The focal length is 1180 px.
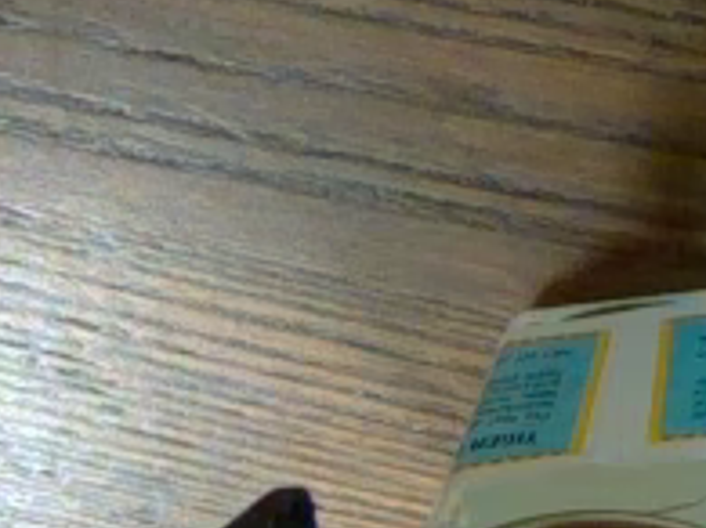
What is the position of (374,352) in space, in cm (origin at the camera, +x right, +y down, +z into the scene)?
(0.3, 1.0, 13.4)

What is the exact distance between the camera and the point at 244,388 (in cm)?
14.1

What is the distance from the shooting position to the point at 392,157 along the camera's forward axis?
12.5cm

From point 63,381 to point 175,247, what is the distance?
2.3 centimetres

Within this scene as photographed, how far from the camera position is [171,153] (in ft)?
0.434

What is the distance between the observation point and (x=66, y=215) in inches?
5.47

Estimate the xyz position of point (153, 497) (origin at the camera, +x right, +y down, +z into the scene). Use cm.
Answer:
(-2.2, 2.7, 15.0)

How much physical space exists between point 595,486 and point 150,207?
68 mm

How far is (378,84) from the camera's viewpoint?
0.122 m

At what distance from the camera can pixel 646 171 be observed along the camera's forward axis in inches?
4.59

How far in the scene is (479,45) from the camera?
0.384 ft

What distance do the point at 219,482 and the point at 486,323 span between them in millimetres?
39

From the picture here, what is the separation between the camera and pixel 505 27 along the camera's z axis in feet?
0.379

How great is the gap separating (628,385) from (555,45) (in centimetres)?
3.6

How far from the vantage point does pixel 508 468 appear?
9.1 cm

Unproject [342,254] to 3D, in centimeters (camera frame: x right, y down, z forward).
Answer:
(-0.1, -0.1, 13.1)
